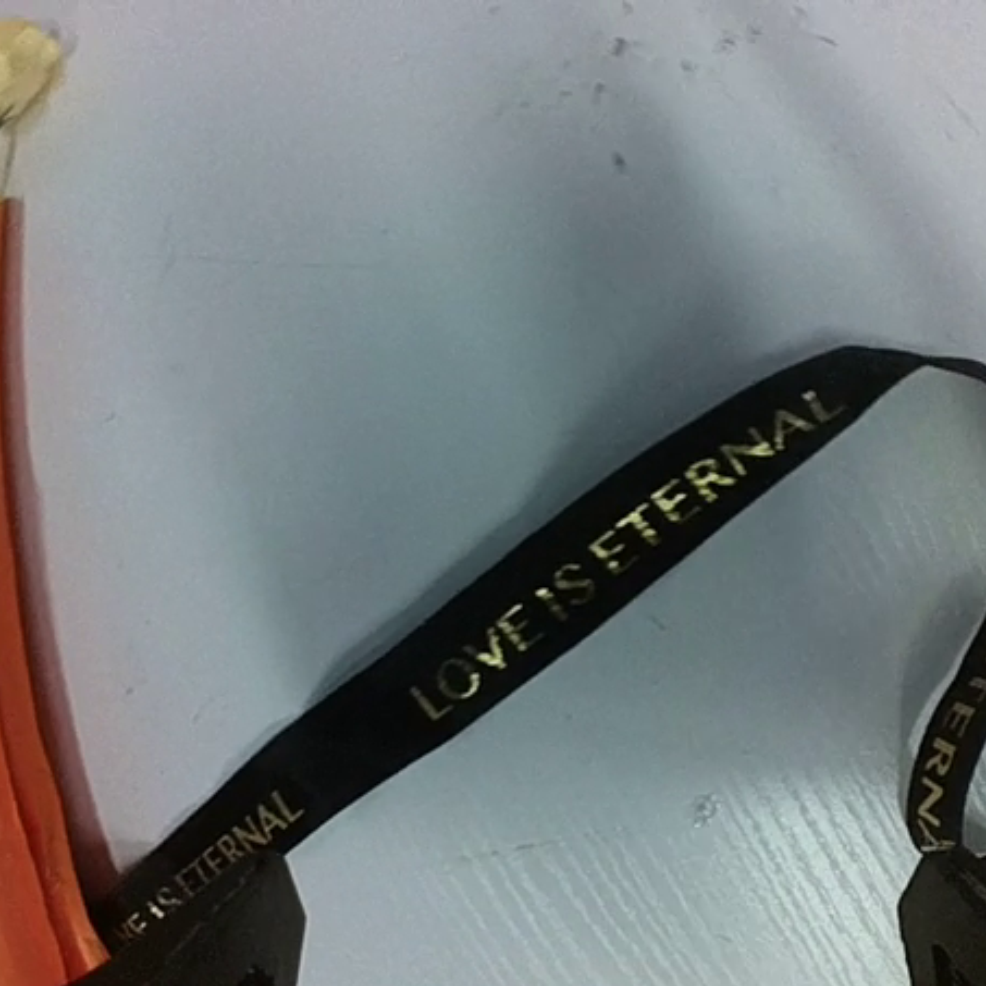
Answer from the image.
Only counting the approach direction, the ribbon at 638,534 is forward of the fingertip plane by 7.9 cm.
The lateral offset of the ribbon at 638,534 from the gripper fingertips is 0.6 cm to the right.
